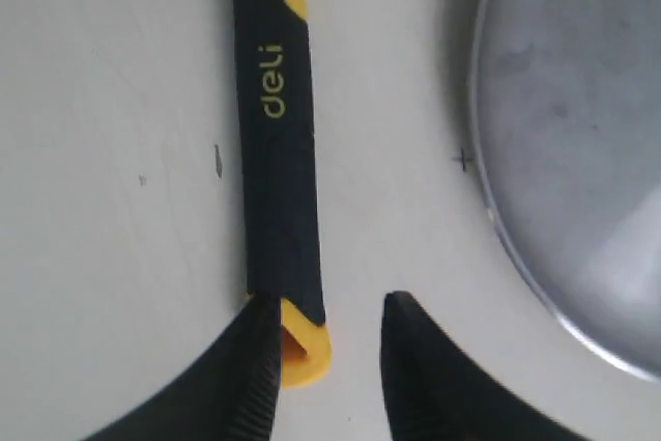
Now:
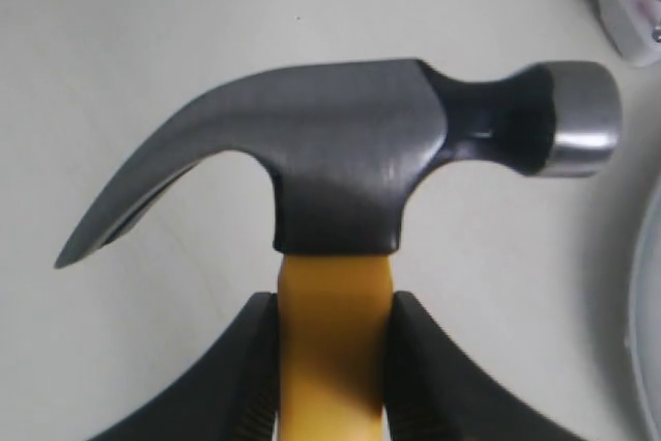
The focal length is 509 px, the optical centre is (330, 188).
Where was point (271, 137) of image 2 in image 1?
moved
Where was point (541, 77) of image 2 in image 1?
moved
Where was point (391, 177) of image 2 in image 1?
out of view
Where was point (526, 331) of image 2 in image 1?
[378, 23]
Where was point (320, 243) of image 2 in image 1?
moved
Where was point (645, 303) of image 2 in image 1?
[498, 12]
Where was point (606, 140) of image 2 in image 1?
moved
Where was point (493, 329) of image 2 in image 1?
[346, 13]
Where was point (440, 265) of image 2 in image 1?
out of view
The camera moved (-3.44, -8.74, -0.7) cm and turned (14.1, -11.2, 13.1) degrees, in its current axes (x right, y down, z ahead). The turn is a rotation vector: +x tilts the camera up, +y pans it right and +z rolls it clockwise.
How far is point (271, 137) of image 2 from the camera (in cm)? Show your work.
In image 1: it moved, so can't triangulate
Depth ~ 8.9 cm
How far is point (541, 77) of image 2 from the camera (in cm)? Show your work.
In image 1: it moved, so can't triangulate
Depth ~ 8.6 cm
